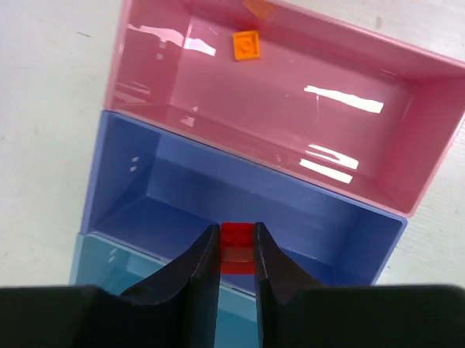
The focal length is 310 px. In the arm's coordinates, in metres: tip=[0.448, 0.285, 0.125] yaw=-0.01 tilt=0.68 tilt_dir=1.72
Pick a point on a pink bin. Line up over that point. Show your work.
Pink bin: at (351, 109)
Spot straight below the gripper: (238, 229)
Gap right in the picture ≈ 0.065 m
Gap up in the picture ≈ 0.059 m
Picture right, in the arm's axes = (cos(yaw), sin(yaw)) = (cos(-0.01), sin(-0.01)) = (1.000, -0.010)
Picture up, in the arm's axes = (-sin(yaw), cos(yaw)) = (0.010, 1.000)
Move = gap right × picture right + gap up × picture up = 0.065 × (1.000, -0.010) + 0.059 × (0.010, 1.000) = (0.066, 0.058) m
Target = tip + move = (0.448, 0.285) + (0.066, 0.058) = (0.514, 0.343) m
Distance to move = √(0.066² + 0.058²) = 0.088 m
Lined up to begin with (within 0.02 m)? 0.088 ≥ 0.02, so no
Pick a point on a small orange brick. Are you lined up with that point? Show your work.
Small orange brick: at (246, 41)
Spot straight below the gripper: (238, 229)
Gap right in the picture ≈ -0.004 m
Gap up in the picture ≈ 0.102 m
Picture right, in the arm's axes = (cos(yaw), sin(yaw)) = (cos(-0.01), sin(-0.01)) = (1.000, -0.010)
Picture up, in the arm's axes = (-sin(yaw), cos(yaw)) = (0.010, 1.000)
Move = gap right × picture right + gap up × picture up = -0.004 × (1.000, -0.010) + 0.102 × (0.010, 1.000) = (-0.003, 0.102) m
Target = tip + move = (0.448, 0.285) + (-0.003, 0.102) = (0.445, 0.387) m
Distance to move = √((-0.003)² + 0.102²) = 0.102 m
Lined up (within 0.02 m)? 0.102 ≥ 0.02, so no
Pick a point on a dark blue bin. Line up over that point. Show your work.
Dark blue bin: at (161, 185)
Spot straight below the gripper: (238, 229)
Gap right in the picture ≈ -0.075 m
Gap up in the picture ≈ 0.004 m
Picture right, in the arm's axes = (cos(yaw), sin(yaw)) = (cos(-0.01), sin(-0.01)) = (1.000, -0.010)
Picture up, in the arm's axes = (-sin(yaw), cos(yaw)) = (0.010, 1.000)
Move = gap right × picture right + gap up × picture up = -0.075 × (1.000, -0.010) + 0.004 × (0.010, 1.000) = (-0.075, 0.005) m
Target = tip + move = (0.448, 0.285) + (-0.075, 0.005) = (0.373, 0.290) m
Distance to move = √((-0.075)² + 0.005²) = 0.075 m
Lined up to begin with (within 0.02 m)? 0.075 ≥ 0.02, so no
